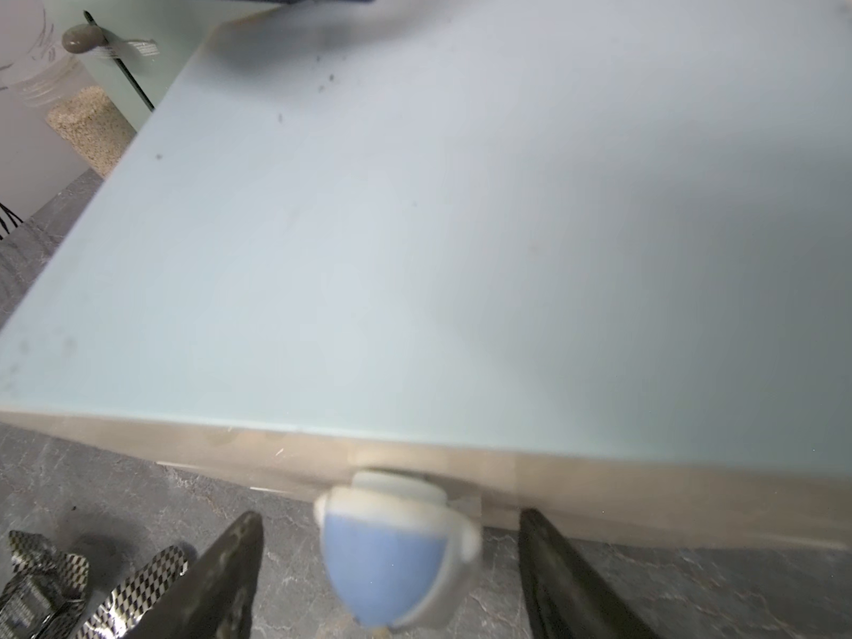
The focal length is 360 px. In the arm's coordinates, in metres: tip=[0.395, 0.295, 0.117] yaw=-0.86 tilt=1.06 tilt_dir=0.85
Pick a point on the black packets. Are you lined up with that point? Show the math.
Black packets: pixel (40, 586)
Going straight down, the gripper lands at: (393, 521)
Gap right in the image ≈ -0.219 m
Gap up in the image ≈ -0.020 m
Image right, in the arm's axes = (cos(yaw), sin(yaw)) = (cos(-0.86), sin(-0.86)) = (0.652, -0.758)
Image up, in the arm's axes = (-sin(yaw), cos(yaw)) = (0.758, 0.652)
Move = gap right · image right + gap up · image up = -0.219 · (0.652, -0.758) + (-0.020) · (0.758, 0.652) = (-0.158, 0.153) m
New position = tip + move = (0.395, 0.295) + (-0.158, 0.153) = (0.237, 0.448) m
Length of the move = √((-0.158)² + 0.153²) = 0.220 m
Lined up (within 0.02 m)? 0.220 ≥ 0.02, so no
